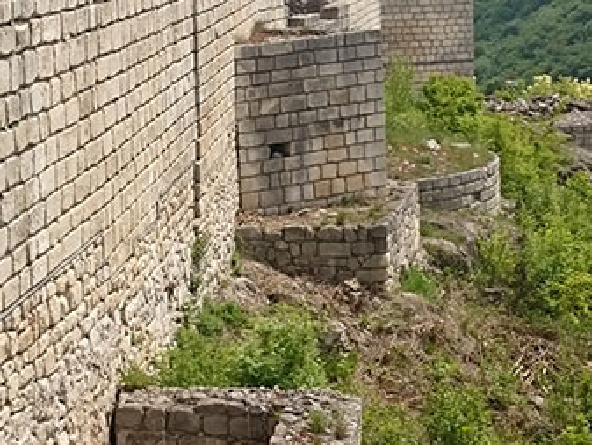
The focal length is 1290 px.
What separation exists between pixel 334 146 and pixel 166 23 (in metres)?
3.43

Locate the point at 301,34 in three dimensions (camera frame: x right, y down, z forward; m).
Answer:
(0.05, -2.01, 13.69)

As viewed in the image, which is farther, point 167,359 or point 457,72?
point 457,72

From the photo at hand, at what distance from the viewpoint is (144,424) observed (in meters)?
8.10

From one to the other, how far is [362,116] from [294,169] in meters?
0.88

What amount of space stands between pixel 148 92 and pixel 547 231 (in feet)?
22.7

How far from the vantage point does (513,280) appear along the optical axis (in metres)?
13.8

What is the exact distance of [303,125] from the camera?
12661mm

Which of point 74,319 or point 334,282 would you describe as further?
point 334,282

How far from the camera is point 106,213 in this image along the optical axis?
8148 mm

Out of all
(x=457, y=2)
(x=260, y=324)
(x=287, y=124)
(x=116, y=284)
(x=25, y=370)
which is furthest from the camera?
(x=457, y=2)

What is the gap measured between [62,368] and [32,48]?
1.80 m

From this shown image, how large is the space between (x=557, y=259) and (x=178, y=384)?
6.07 metres

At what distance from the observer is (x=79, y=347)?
7.58 m

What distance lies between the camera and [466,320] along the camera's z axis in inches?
491

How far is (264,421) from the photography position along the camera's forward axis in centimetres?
785

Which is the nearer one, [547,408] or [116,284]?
[116,284]

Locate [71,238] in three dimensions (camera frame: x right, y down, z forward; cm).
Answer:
(-130, 9, 744)

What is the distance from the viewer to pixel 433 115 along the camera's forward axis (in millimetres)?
19366

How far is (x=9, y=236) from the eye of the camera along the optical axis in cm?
648

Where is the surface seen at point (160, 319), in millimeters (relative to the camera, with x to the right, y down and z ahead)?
(-981, 689, 9380)

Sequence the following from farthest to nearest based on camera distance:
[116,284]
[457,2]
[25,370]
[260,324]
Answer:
[457,2] > [260,324] > [116,284] > [25,370]

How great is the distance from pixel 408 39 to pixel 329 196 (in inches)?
514
